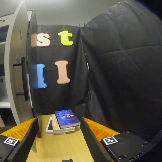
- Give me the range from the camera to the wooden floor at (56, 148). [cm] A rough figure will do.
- 40 centimeters
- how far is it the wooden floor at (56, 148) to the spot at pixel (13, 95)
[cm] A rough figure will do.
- 54 centimeters
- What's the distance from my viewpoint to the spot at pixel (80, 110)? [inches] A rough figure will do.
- 45 inches
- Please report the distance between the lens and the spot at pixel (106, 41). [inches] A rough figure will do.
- 28 inches
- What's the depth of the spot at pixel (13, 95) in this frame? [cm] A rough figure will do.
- 17 centimeters
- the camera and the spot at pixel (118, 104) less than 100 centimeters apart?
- yes
